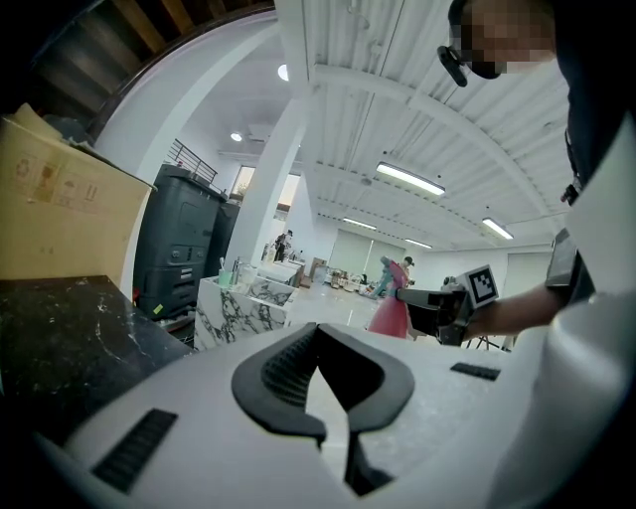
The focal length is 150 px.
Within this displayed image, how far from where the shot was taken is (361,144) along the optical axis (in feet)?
6.79

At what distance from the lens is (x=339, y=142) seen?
2.18 meters

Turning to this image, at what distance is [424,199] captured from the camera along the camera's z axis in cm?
289.2

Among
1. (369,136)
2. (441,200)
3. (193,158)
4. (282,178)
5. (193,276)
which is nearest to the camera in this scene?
(193,276)

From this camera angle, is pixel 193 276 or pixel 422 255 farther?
pixel 422 255

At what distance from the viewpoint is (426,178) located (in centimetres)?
221.3

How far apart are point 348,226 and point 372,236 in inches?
37.92

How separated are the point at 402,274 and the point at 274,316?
0.55 metres

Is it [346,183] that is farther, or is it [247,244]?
[346,183]

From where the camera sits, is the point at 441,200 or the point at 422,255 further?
the point at 422,255

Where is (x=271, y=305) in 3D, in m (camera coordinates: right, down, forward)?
(-0.201, 0.234, 0.623)

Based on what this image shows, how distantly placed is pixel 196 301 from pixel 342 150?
296.4cm

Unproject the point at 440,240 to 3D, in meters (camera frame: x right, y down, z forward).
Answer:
(4.092, -0.416, 4.175)

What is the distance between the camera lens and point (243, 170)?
233.21 inches

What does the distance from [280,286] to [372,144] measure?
2.44 meters

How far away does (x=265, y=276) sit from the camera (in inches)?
56.62

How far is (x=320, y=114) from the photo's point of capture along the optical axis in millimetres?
1647

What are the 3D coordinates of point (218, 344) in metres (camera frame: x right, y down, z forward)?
(-0.500, 0.463, 0.604)

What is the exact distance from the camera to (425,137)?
4.711ft

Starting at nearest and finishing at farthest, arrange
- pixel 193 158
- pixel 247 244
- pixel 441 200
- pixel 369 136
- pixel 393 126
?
pixel 247 244 < pixel 393 126 < pixel 369 136 < pixel 441 200 < pixel 193 158

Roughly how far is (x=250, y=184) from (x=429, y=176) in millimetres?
2838

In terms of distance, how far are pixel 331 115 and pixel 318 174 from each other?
1456mm

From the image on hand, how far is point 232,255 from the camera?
1152 mm
